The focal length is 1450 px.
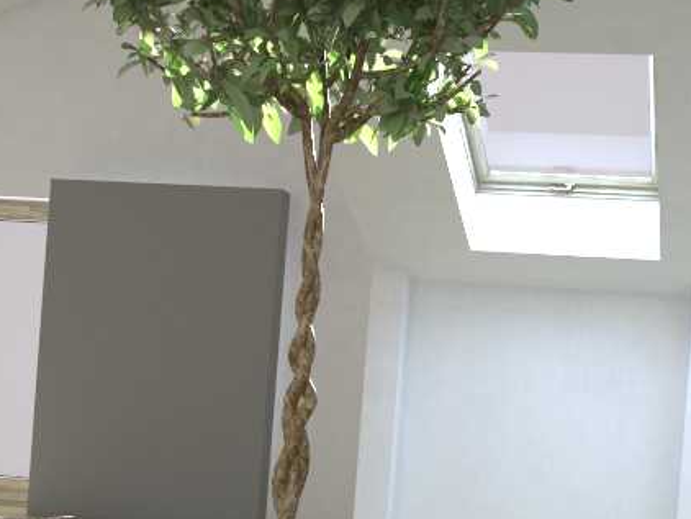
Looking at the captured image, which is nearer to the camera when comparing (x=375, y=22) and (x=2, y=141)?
(x=375, y=22)

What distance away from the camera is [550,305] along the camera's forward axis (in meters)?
8.41

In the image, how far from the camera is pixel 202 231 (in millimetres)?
9571

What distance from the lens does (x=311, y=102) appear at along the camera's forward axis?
229 centimetres

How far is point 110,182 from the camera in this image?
9.76m

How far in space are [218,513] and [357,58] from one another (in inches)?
288

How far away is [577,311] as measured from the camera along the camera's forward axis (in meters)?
8.37

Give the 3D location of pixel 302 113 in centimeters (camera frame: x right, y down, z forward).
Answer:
(-7, -23, 242)

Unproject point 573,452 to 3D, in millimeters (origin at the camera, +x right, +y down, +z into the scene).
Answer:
(1318, 1110, 8276)

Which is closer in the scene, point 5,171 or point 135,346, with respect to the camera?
point 135,346

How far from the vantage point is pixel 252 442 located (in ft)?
30.6

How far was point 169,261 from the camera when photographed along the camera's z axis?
9604 millimetres

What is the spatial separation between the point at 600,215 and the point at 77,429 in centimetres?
381

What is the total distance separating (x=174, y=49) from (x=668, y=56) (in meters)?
4.34

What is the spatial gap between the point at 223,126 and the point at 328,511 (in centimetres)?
267

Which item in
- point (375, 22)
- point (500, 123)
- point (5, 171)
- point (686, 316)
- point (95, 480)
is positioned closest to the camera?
point (375, 22)

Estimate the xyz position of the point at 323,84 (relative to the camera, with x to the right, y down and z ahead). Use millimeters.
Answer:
(-36, -293, 2522)

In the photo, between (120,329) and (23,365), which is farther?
(23,365)

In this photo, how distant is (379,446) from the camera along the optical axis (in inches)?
331

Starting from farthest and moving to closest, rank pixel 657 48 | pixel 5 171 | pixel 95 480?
pixel 5 171 > pixel 95 480 > pixel 657 48

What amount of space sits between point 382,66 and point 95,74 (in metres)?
7.85

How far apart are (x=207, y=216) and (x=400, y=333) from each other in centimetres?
180

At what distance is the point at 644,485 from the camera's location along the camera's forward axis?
26.7ft
